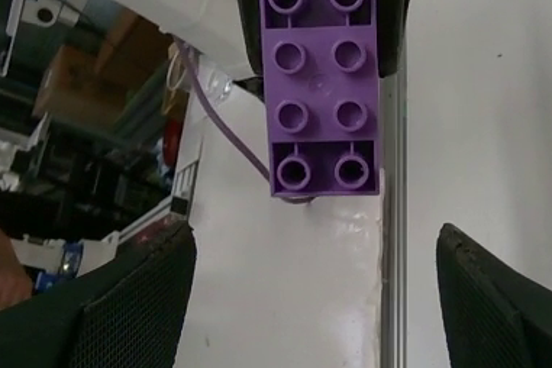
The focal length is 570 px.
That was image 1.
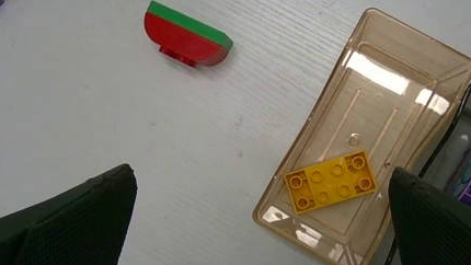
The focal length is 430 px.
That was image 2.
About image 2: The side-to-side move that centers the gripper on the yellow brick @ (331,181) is 1.8 inches to the right.
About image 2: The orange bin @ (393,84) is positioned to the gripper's right.
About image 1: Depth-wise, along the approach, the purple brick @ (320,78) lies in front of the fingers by 1.5 inches.
